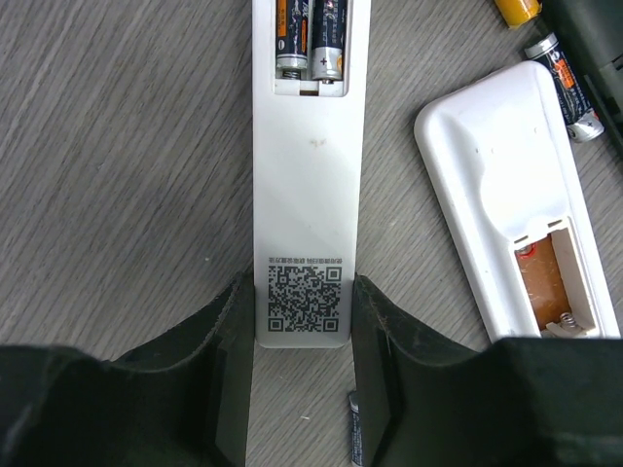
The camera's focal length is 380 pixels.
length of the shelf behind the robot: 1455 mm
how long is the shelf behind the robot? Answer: 1455 mm
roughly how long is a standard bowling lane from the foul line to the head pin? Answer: it's about 18.3 metres, or 60 feet.
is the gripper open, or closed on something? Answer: closed on something
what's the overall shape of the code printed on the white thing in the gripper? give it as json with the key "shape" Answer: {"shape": "square"}
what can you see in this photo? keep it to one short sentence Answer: two white plastic battery-powered devices with open compartments, some loose batteries, black gripper fingers and a dark object on a grey wood-grain surface.
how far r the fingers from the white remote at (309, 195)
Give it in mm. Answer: 41
